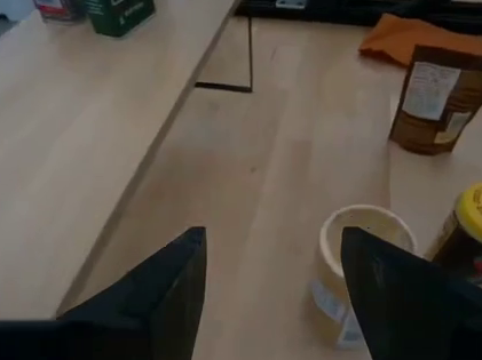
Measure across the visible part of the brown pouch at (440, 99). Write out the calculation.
True size ≈ 7.5 cm
Edges: (403, 89), (478, 110)
Apparent size = √((478 - 403)² + (110 - 89)²) = 78 px
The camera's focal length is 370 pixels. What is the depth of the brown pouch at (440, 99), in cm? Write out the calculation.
Distance from the camera = focal length × true size / apparent size = 370 × 7.5 / 78 = 35.6 cm
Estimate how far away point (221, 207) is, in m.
0.38
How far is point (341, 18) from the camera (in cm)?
61.4
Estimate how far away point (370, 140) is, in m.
0.43
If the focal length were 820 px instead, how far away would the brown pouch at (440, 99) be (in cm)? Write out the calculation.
Distance from the camera = focal length × true size / apparent size = 820 × 7.5 / 78 = 78.8 cm
